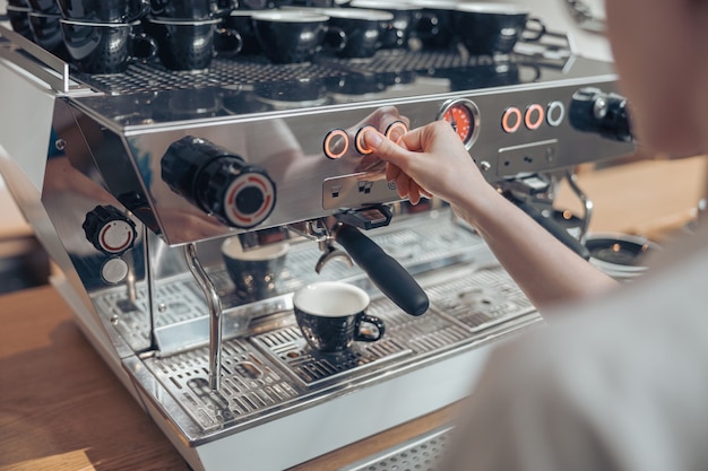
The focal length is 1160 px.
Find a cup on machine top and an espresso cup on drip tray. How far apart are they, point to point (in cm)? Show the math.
Cup on machine top: at (106, 45), depth ≈ 116.5 cm
Espresso cup on drip tray: at (335, 316), depth ≈ 124.2 cm
Difference across the image ≈ 36.1 cm
Depth difference = 124.2 − 116.5 = 7.7 cm
Total distance = √(difference across the image² + depth difference²) = √(36.1² + 7.7²) = 36.9 cm
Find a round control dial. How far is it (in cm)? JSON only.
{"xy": [218, 182], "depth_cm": 100.5}
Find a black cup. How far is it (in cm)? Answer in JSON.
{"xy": [191, 42], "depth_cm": 120.3}
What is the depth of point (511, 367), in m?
0.721
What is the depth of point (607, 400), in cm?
69.9
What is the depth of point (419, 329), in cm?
133.4
